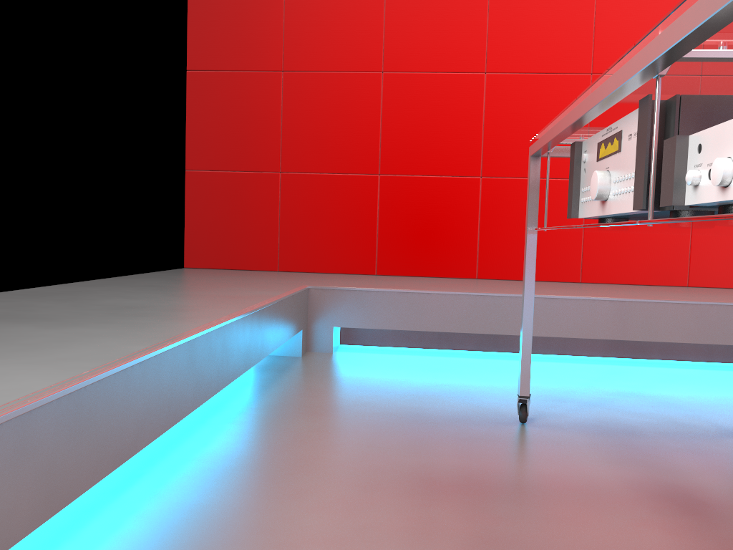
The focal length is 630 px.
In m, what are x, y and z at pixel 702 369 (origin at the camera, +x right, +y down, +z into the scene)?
(1.23, 0.35, 2.31)

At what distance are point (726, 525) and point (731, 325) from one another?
56.9 inches

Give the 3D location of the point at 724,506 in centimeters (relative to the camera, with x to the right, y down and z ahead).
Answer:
(62, 40, 111)

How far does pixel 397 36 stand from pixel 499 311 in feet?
5.04

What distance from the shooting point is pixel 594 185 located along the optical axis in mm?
1004

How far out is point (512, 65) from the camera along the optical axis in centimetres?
306

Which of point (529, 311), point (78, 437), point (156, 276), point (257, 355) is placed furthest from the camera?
point (156, 276)

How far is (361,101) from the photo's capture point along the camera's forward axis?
3.13m

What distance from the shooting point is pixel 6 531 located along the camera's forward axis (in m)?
0.68

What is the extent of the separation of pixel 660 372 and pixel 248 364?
58.2 inches

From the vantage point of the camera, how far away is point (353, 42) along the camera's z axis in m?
3.12

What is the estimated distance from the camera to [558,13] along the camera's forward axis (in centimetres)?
302

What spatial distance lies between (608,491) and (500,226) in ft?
6.76

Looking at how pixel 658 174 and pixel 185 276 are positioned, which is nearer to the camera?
pixel 658 174

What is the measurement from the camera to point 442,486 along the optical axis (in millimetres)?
1157

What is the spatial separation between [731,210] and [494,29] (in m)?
2.64

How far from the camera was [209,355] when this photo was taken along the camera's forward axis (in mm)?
1313

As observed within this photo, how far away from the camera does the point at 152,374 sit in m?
1.04

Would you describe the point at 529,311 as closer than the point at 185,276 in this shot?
Yes

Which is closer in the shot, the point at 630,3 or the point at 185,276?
the point at 185,276

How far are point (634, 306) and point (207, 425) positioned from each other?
5.20 ft

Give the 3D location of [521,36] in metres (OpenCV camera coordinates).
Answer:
(0.74, -1.14, 3.04)

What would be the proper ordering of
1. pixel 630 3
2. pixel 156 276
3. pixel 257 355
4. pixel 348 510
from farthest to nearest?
1. pixel 630 3
2. pixel 156 276
3. pixel 257 355
4. pixel 348 510
